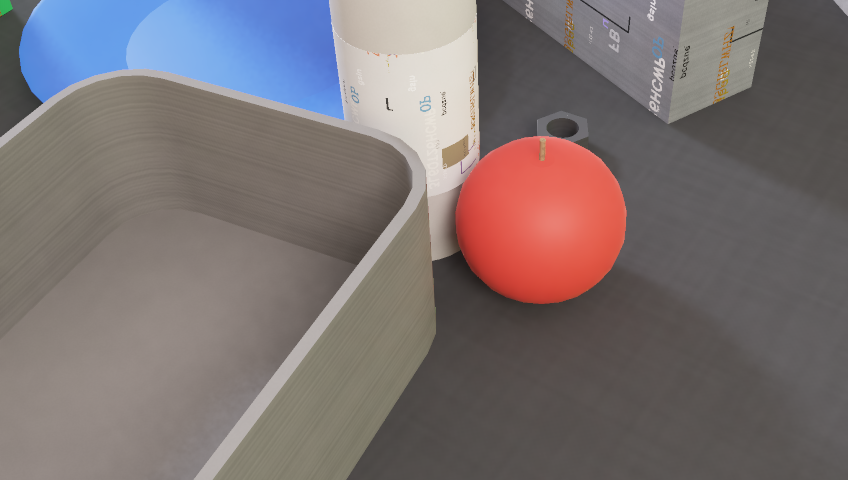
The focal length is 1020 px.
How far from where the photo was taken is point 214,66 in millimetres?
602

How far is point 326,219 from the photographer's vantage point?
464 millimetres

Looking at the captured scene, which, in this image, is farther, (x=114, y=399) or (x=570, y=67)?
(x=570, y=67)

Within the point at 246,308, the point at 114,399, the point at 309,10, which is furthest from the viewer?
the point at 309,10

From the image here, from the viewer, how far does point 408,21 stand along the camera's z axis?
0.390 metres

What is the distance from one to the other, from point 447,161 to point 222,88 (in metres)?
0.103

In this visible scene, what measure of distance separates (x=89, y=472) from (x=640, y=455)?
21.6cm

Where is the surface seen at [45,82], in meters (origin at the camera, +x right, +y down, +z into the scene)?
(-0.212, -0.088, 0.570)

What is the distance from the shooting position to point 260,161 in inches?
18.07

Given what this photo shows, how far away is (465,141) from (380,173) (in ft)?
0.142

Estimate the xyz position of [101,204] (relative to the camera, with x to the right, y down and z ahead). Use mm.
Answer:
(-155, -17, 489)

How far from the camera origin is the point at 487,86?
579mm

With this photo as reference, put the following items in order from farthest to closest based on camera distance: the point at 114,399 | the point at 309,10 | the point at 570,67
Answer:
the point at 309,10 → the point at 570,67 → the point at 114,399

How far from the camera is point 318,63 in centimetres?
59.8

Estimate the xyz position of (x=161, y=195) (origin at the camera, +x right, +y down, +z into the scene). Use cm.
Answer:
(-13.0, -2.2, 50.5)

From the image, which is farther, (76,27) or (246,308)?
(76,27)

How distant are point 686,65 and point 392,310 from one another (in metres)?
0.230

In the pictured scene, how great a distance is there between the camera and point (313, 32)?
0.623m

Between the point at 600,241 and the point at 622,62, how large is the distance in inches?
6.89

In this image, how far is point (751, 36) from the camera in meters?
0.537

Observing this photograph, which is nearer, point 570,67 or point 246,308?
point 246,308

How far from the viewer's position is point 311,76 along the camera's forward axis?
0.589 m

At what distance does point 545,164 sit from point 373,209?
78 millimetres
